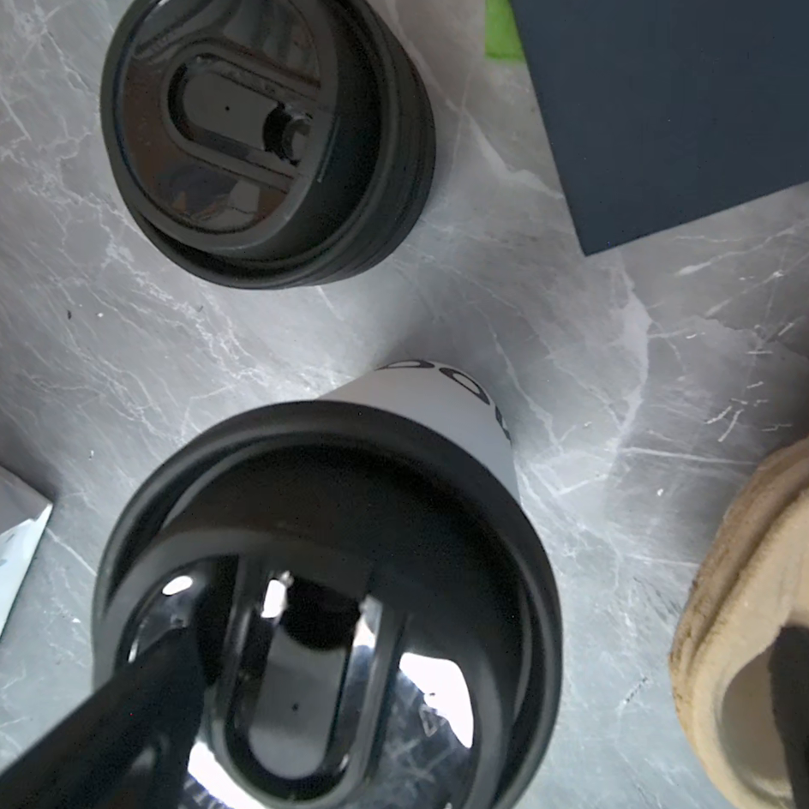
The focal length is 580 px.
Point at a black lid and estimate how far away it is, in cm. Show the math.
Position in the image: (262, 95)
Endpoints: (129, 207), (394, 39)
Size in the image = √((394 − 129)² + (207 − 39)²) = 314 px
True size ≈ 8.2 cm
Depth = focal length × true size / size in the image = 580 × 8.2 / 314 = 15.1 cm
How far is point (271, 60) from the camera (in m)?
0.147
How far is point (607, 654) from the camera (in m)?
0.222
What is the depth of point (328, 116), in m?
0.138
